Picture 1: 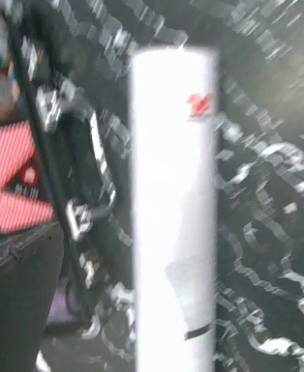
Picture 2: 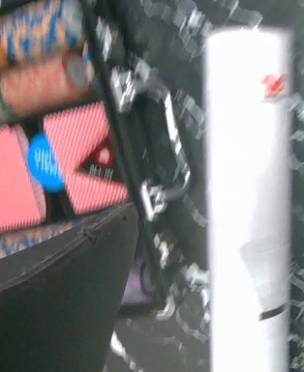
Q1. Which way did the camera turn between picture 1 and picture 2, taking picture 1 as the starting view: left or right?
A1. left

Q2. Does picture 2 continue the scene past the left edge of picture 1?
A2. yes

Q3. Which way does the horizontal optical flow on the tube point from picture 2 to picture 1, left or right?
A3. left

